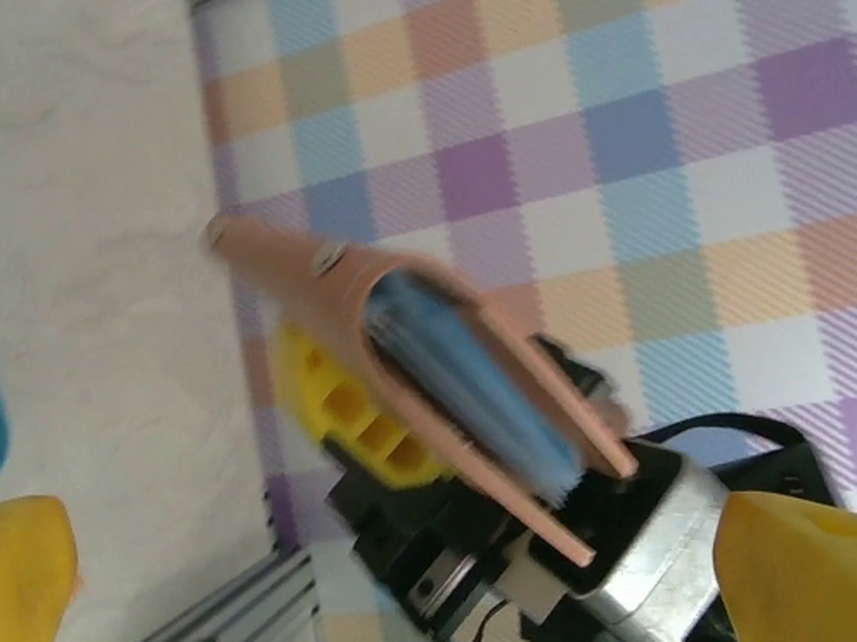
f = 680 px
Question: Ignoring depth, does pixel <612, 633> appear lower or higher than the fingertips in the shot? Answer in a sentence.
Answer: Pixel <612, 633> is lower in the shot.

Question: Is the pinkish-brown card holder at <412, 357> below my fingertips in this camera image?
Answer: No.

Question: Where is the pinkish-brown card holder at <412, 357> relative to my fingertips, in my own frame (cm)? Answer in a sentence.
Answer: The gripper-frame move from the fingertips to the pinkish-brown card holder at <412, 357> is 0.4 cm right, 0.9 cm up and 2.9 cm forward.

